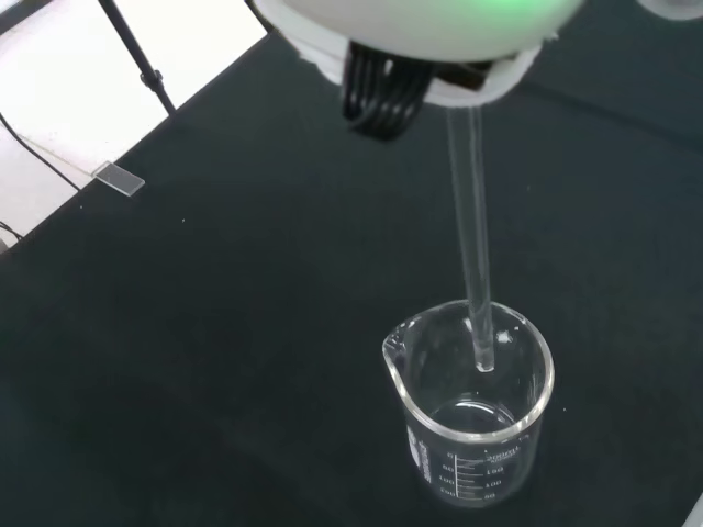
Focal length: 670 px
pixel <561, 74> to pixel <207, 380> depth separation (centimeters): 13
distance camera to pixel <525, 425> (centimeters): 27
pixel <303, 385> camera range (centimeters): 40
straight-line distance pixel <157, 19> to pixel <525, 425> (centimeters): 197
